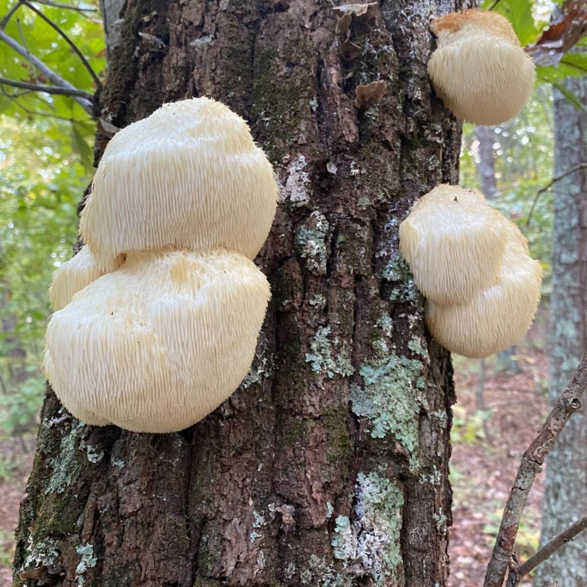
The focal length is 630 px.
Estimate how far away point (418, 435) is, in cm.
61.2
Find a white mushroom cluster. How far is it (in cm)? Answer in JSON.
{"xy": [165, 272], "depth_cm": 51.1}
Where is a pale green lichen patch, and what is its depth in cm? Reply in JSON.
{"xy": [390, 398], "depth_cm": 60.6}
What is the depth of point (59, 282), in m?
0.59
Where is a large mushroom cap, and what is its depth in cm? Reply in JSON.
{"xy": [156, 340], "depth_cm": 48.1}
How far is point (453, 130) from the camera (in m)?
0.74
